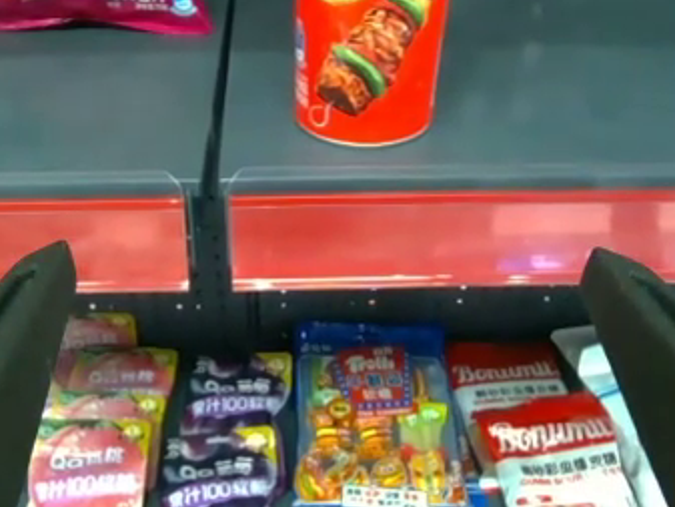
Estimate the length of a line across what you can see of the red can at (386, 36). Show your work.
Real span ≈ 6.1 cm
Edge pixels: (295, 36), (443, 36)
Apparent span = 443 - 295 = 148 px
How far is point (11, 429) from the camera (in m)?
0.10
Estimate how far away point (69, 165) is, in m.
0.28
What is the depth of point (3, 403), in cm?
9.2
